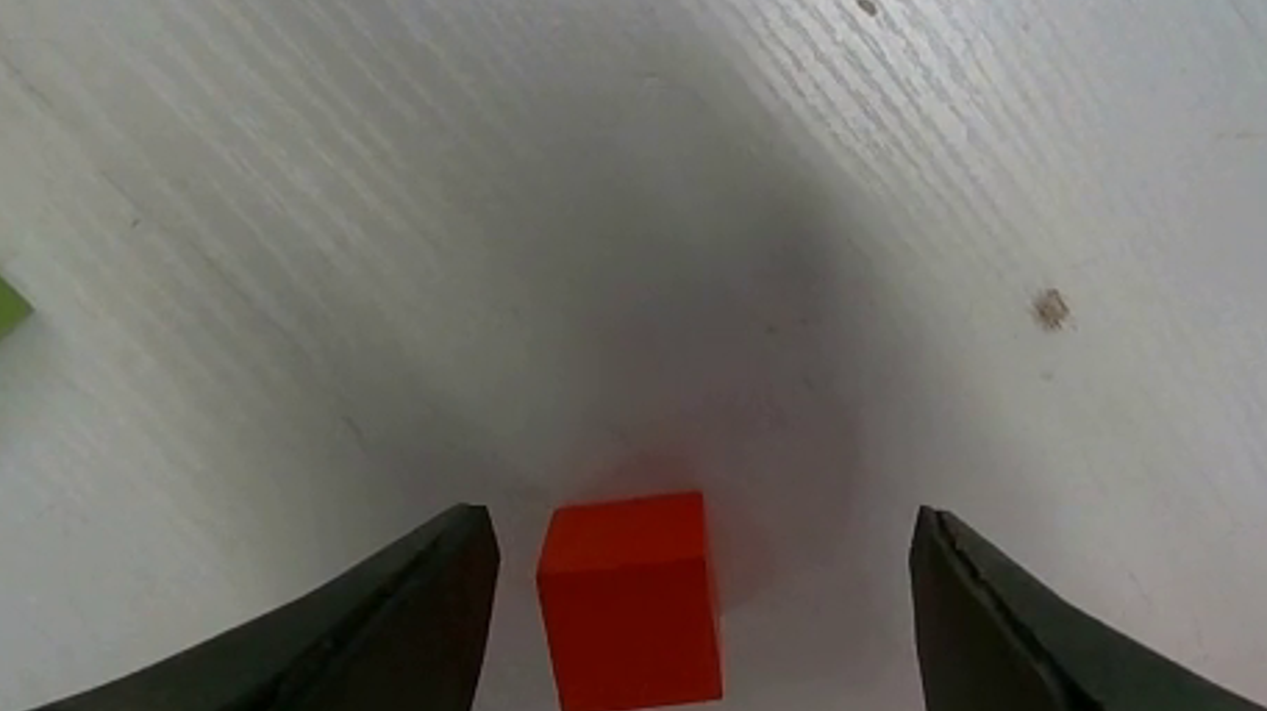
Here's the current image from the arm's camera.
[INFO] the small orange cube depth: 0.16 m.
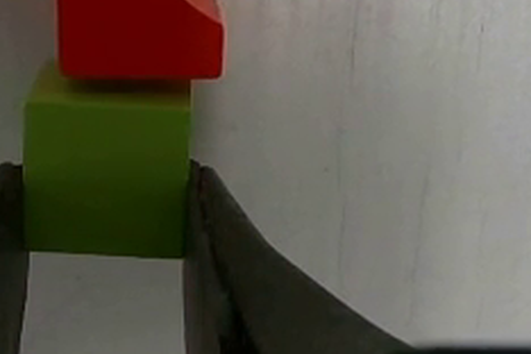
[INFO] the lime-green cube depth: 0.13 m.
